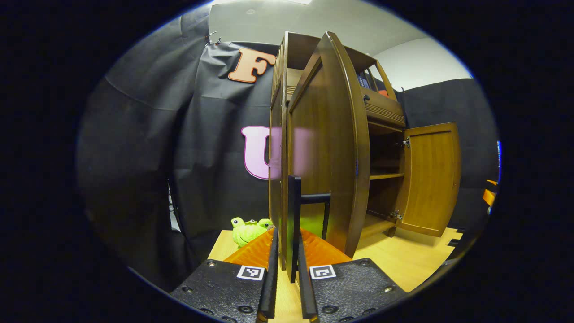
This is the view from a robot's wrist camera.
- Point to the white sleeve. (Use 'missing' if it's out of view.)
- missing
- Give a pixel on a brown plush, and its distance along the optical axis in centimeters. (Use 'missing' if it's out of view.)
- missing
